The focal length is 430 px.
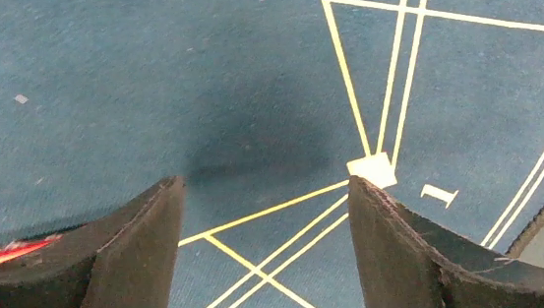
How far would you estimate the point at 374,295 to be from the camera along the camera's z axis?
0.384 feet

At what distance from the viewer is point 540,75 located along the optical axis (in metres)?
0.163

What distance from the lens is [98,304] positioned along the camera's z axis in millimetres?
80

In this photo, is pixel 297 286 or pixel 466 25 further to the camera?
pixel 297 286

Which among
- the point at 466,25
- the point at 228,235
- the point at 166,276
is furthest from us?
the point at 228,235

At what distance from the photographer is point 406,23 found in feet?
0.485

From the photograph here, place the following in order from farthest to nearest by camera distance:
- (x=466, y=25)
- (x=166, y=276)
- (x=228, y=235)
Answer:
(x=228, y=235)
(x=466, y=25)
(x=166, y=276)

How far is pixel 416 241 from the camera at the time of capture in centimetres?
9.0

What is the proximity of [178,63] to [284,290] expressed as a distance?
10.9 cm

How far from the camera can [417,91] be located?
0.159 metres

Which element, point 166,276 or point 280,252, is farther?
point 280,252

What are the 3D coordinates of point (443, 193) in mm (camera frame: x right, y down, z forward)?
(72, 16, 180)

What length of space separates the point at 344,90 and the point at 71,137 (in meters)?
0.099

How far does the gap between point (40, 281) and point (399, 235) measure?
0.227 ft

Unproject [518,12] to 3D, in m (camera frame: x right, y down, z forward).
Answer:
(0.089, -0.051, 0.152)

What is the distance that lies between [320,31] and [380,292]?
85 mm

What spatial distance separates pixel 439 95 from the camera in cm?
16.1

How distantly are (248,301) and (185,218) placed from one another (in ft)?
0.166

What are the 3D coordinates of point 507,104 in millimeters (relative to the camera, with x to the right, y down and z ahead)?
(92, -19, 167)

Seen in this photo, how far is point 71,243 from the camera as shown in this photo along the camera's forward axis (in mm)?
88

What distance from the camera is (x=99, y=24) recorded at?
0.441 ft

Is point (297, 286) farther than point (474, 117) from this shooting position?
Yes

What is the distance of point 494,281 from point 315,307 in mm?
145
